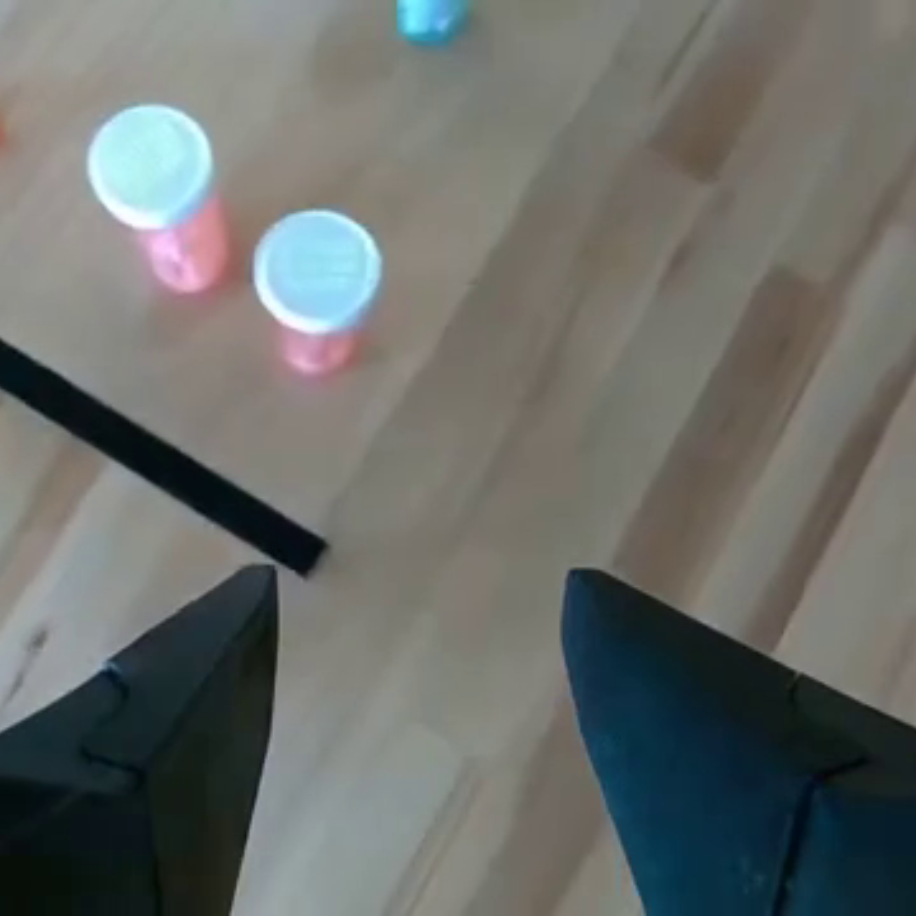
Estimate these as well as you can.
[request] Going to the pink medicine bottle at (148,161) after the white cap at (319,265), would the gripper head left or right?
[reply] Left.
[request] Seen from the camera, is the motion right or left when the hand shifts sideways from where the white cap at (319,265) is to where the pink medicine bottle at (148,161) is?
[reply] Left.
